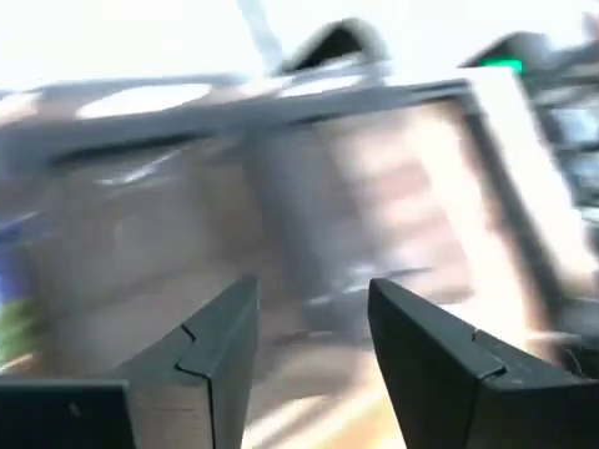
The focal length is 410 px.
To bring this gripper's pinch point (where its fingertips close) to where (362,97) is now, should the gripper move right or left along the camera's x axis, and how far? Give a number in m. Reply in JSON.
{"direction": "right", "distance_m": 0.058}

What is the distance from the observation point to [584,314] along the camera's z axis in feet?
1.694

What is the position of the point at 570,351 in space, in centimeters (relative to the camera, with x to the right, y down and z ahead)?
(32.2, 15.1, 48.6)

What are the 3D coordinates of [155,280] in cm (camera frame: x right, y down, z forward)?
(-9.3, 3.6, 25.5)

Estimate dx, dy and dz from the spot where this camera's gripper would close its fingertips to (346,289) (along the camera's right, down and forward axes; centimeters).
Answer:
(3.3, 3.5, 23.3)

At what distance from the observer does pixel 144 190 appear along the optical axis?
267mm

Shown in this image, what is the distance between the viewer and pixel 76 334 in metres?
0.214

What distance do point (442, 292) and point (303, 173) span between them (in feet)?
0.624

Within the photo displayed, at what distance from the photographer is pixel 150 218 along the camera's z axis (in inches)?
10.40

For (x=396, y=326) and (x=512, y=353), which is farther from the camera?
(x=396, y=326)

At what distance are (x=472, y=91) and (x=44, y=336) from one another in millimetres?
550

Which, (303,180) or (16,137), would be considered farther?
(303,180)

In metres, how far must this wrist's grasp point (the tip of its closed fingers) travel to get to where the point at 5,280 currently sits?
0.171

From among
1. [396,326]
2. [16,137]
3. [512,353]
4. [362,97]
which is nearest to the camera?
[512,353]

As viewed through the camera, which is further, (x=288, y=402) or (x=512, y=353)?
(x=288, y=402)

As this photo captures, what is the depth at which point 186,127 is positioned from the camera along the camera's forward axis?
0.874 feet

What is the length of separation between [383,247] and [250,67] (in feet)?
0.668

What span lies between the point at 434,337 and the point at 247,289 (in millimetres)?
42

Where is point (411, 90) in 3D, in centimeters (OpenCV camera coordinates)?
(12.9, -15.5, 47.1)

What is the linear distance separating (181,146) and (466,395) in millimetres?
263

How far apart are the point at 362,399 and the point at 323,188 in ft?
0.585

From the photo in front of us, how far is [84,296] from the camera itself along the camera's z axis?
23.0 cm

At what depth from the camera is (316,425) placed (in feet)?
0.963

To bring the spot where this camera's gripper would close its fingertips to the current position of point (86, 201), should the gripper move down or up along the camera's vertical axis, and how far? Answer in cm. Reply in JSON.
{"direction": "up", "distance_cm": 3.4}

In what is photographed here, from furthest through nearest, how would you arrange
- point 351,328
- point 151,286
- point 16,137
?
point 351,328 > point 151,286 > point 16,137

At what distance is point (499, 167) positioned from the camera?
52.0 centimetres

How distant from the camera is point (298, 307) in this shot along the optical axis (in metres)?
0.311
